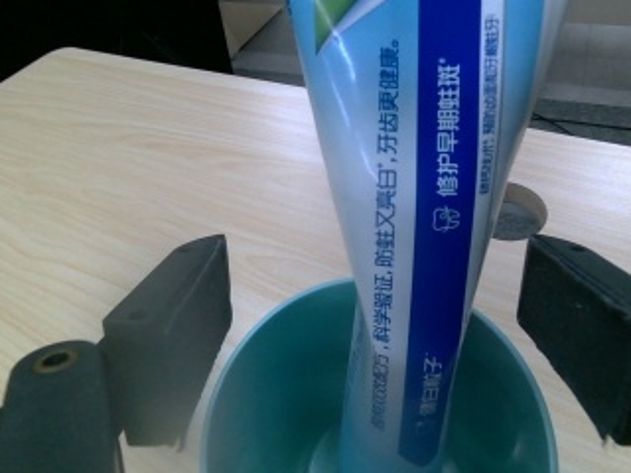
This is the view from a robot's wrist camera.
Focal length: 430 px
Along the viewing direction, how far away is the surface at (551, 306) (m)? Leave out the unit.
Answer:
0.085
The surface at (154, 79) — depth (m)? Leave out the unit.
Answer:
0.443
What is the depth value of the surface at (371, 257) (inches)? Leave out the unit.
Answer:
3.2
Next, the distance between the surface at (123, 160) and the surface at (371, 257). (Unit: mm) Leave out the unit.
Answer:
339
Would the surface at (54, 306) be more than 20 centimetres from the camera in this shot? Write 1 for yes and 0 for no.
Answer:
1
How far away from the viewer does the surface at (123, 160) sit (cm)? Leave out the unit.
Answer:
36.6
